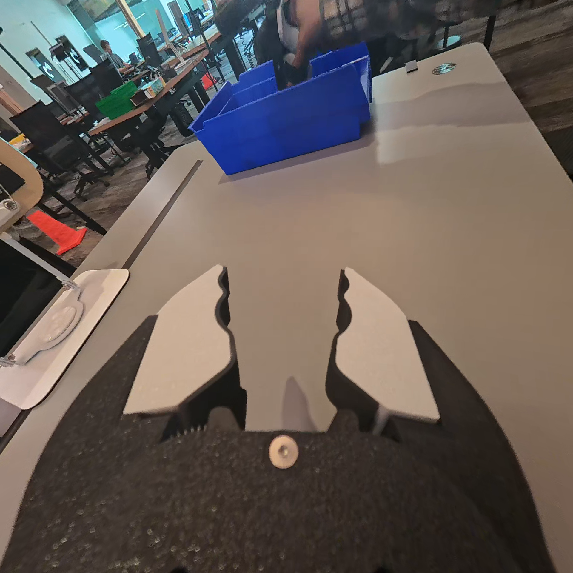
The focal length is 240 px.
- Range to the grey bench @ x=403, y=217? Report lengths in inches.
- 10.6 inches
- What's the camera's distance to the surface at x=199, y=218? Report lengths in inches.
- 17.2 inches
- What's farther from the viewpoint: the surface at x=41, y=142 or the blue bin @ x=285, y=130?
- The surface at x=41, y=142
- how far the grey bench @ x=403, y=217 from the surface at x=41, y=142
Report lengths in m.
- 4.474 meters
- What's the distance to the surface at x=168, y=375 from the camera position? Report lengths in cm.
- 6.8 centimeters
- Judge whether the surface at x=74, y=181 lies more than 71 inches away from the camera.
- Yep
